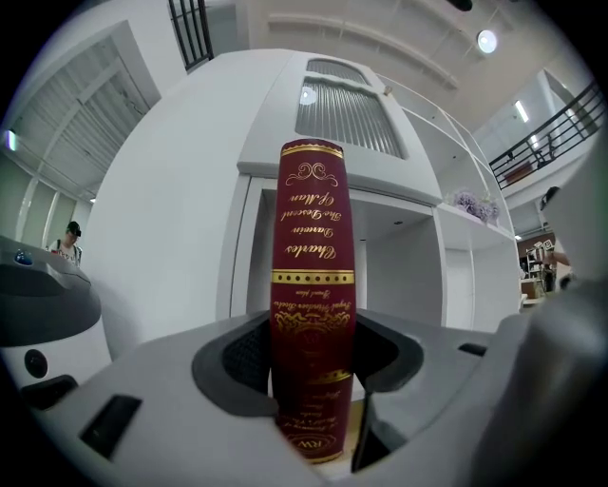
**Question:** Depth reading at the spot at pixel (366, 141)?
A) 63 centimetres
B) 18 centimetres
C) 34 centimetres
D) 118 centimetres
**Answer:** B

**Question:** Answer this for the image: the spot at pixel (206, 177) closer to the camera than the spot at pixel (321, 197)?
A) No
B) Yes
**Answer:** A

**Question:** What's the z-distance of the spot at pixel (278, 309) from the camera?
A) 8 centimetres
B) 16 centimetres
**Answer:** A

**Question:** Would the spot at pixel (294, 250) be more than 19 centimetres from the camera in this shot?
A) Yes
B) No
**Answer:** B

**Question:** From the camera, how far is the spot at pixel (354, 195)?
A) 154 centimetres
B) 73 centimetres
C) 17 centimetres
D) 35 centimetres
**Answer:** C

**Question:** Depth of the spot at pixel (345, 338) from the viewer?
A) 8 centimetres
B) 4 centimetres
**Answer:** A

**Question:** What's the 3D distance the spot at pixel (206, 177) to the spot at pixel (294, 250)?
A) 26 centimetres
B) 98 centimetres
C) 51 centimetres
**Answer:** C

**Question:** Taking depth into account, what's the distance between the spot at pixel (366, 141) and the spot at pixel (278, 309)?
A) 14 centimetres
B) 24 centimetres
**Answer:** B

